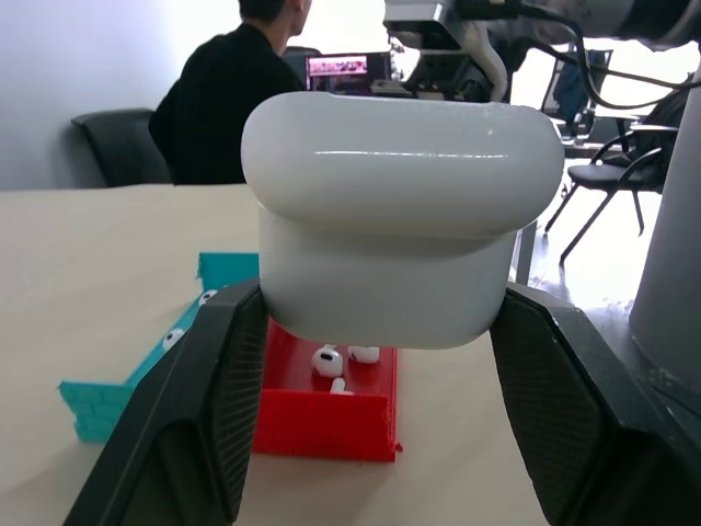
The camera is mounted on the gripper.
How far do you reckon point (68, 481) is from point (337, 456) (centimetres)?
11.6 centimeters
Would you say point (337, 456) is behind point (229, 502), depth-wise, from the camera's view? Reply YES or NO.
YES
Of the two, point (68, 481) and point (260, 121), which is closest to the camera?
point (260, 121)
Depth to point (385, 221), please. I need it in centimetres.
7.5 centimeters
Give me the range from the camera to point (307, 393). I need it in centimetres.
18.4 centimeters
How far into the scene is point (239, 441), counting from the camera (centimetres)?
7.2 centimeters
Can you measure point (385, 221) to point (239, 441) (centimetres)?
4.4 centimeters
